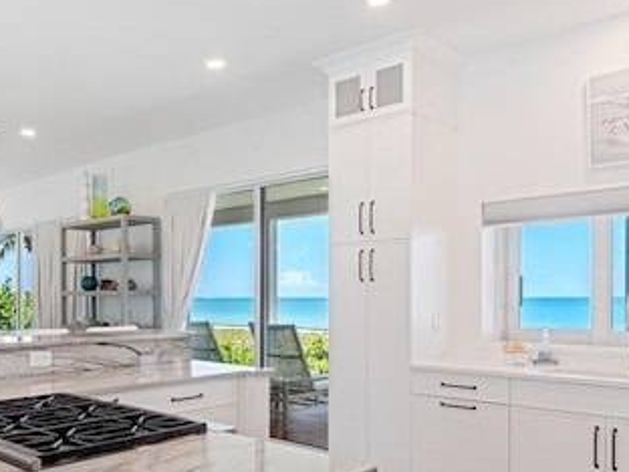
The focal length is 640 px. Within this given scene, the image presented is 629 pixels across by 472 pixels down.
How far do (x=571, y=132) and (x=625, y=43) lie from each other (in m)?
0.49

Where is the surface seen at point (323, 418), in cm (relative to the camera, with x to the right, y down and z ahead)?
(6, 142, 490)

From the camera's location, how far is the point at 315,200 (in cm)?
513

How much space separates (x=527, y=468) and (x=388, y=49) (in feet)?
8.01

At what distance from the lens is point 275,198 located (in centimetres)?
534

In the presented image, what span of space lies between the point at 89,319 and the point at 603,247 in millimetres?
4709

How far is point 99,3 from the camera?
10.4ft

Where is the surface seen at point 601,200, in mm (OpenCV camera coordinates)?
(1504, -161, 3825)

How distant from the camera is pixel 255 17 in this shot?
3495mm

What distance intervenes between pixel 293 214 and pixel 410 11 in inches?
80.0

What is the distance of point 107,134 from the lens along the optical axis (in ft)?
18.4

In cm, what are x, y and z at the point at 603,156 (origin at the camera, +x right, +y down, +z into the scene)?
(151, -40, 384)

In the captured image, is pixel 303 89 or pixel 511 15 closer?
pixel 511 15

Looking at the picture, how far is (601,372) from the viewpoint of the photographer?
3580mm

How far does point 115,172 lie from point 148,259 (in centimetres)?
108

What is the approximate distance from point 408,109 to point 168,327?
3105 millimetres

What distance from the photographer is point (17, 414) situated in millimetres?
1855

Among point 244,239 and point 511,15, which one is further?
point 244,239

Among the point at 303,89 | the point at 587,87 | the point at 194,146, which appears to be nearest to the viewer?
the point at 587,87

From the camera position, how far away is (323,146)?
4974mm

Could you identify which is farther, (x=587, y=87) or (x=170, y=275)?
(x=170, y=275)

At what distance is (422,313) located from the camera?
3.92 m

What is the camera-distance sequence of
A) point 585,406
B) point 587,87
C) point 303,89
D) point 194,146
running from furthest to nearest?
point 194,146
point 303,89
point 587,87
point 585,406
